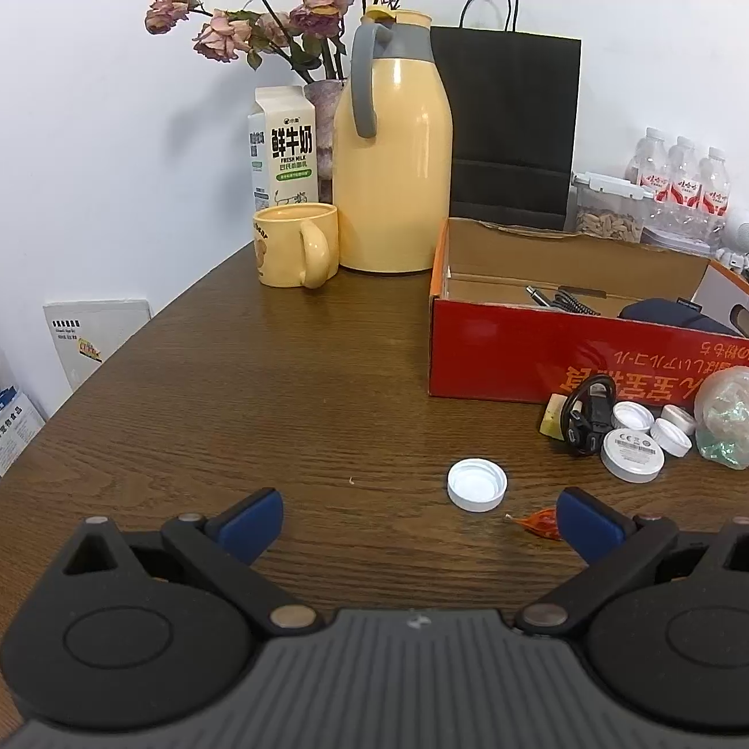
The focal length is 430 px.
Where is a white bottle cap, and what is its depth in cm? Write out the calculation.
Location: (477, 484)
Edge pixels: (446, 482), (506, 489)
Apparent span = √((506 - 446)² + (489 - 482)²) = 60 px
Physical span ≈ 3.1 cm
Depth = focal length × physical span / apparent span = 430 × 3.1 / 60 = 22.2 cm
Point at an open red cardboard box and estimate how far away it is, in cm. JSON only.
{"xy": [596, 358], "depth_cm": 25.6}
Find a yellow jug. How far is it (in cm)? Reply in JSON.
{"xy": [392, 150], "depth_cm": 40.4}
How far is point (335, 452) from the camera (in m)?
0.243
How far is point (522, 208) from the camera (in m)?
0.558
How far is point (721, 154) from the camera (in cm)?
52.5
